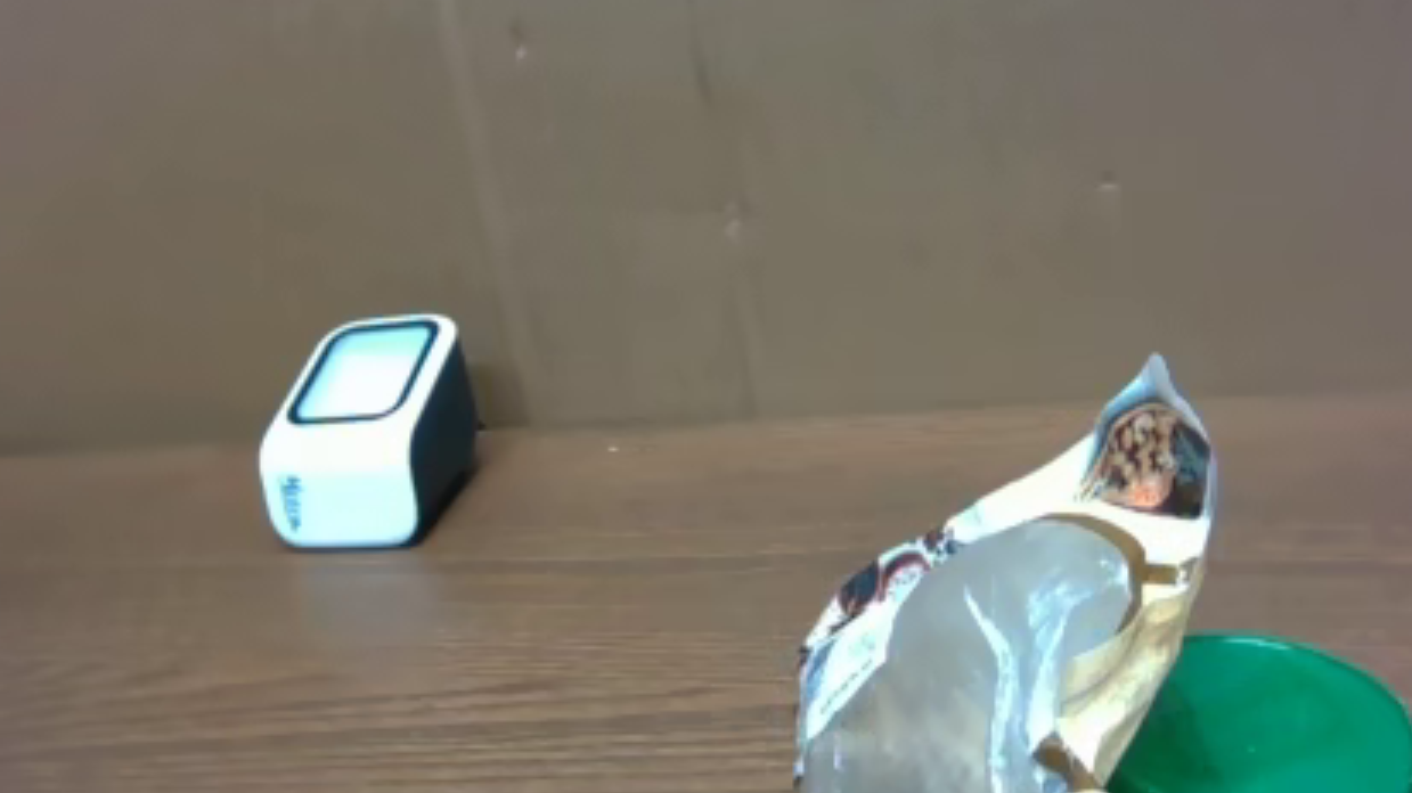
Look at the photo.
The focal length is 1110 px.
Q1. Of the bag and the green round lid, which one is farther from the camera? Answer in a sentence.
A1. Between the green round lid and the bag, the one lying at greater depth is the green round lid.

Q2. Before the grasp: does the scanner fit within a 8 centimeters grip aperture? (Y/N)
A2. N

Q3. Tell me the distance from the camera to the scanner. In centimetres, please. Answer in a sentence.
A3. The distance between the camera and the scanner comes out to 56.4 centimeters.

